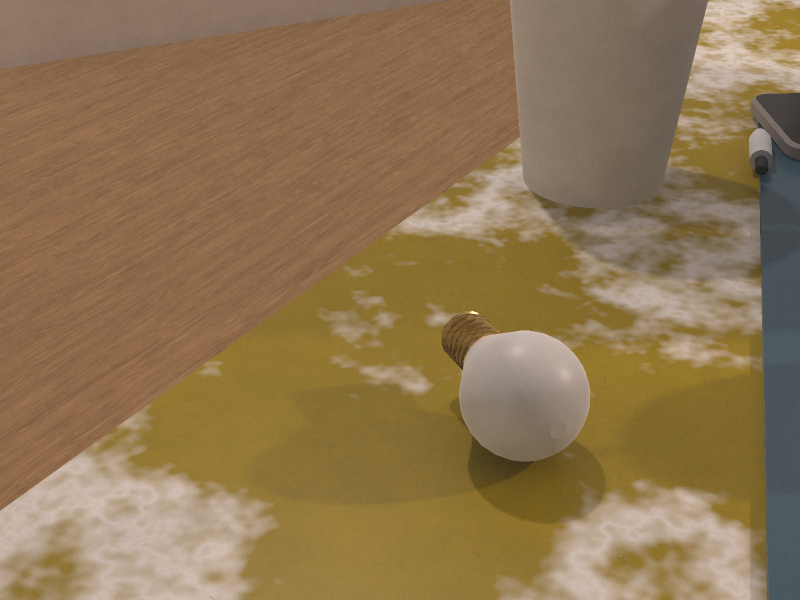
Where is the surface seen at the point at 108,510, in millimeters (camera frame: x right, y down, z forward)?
(-82, 59, 336)

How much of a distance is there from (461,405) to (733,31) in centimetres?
45.6

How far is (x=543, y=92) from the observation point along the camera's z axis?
487 millimetres

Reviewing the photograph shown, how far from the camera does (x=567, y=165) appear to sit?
0.50m

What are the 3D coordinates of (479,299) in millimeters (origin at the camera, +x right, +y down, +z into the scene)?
(29, 0, 439)

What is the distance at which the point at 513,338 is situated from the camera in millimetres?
344

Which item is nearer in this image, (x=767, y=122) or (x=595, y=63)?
(x=595, y=63)

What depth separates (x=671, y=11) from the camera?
458 mm

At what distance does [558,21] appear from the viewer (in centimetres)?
46.4

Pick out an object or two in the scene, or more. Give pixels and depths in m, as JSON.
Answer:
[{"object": "plug", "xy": [760, 151], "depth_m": 0.528}]

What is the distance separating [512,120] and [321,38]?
0.82 m

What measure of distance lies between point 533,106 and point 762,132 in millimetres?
121

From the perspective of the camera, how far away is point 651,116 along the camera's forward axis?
48.4 centimetres

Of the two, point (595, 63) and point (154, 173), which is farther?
point (154, 173)

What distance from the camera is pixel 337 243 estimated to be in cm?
234.8

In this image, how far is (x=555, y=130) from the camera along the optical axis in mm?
492

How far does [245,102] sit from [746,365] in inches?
107.32

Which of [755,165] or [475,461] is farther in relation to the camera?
[755,165]
